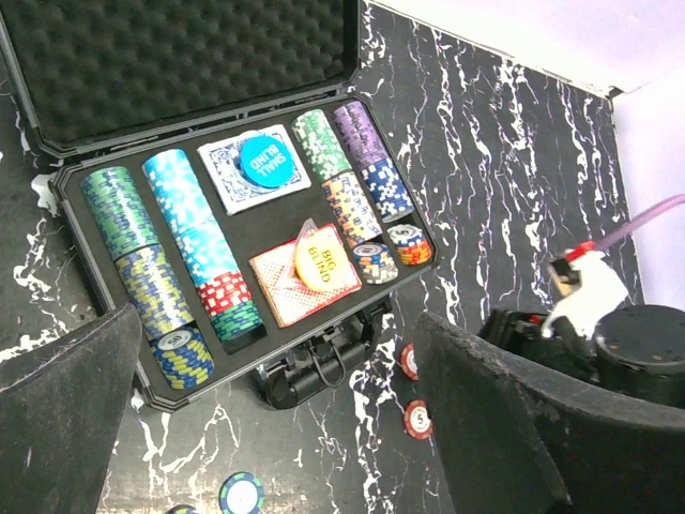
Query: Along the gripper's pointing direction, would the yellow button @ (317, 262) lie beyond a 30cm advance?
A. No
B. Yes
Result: A.
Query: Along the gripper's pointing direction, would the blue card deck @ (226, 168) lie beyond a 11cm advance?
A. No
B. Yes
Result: B.
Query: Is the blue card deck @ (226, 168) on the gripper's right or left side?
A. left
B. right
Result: A.
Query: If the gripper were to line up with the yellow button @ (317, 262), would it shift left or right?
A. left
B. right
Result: B.
